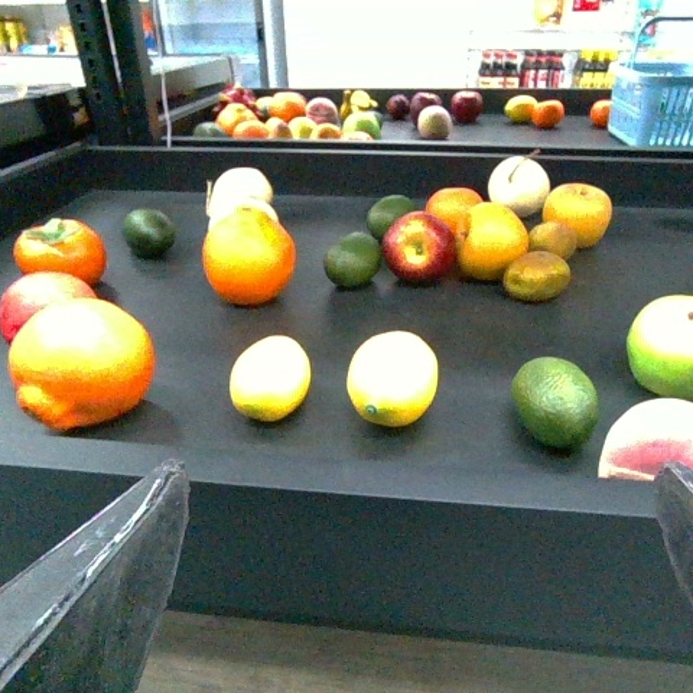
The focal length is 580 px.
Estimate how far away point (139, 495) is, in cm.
8.6
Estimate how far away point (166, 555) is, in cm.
9.0
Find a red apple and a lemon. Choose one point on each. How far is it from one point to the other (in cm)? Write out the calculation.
Red apple: pixel (419, 244), depth ~ 64.7 cm
Lemon: pixel (393, 367), depth ~ 40.8 cm
Offset in the image plane ~ 13.8 cm
Depth offset = 64.7 - 40.8 = 23.9 cm
Straight-line distance = sqrt(offset in the image plane**2 + depth offset**2) = sqrt(13.8**2 + 23.9**2) = 27.6 cm
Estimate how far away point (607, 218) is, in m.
0.74
